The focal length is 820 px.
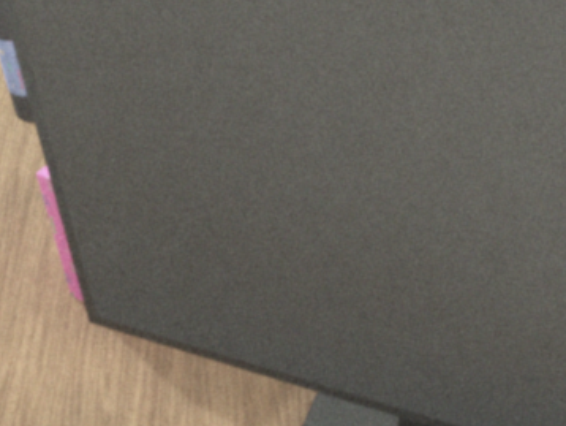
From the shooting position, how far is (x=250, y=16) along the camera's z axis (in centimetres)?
39.6

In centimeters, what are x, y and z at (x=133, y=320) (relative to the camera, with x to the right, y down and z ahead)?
(-10.9, 7.8, 60.6)

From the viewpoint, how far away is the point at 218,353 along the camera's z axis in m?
0.594

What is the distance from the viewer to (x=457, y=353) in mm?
498

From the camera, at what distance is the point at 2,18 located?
927 millimetres

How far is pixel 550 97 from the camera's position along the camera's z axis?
0.365 meters

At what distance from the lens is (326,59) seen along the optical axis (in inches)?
15.60

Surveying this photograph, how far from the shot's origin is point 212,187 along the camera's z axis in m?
0.484

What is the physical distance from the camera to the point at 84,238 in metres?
0.564

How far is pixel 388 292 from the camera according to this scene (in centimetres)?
48.6
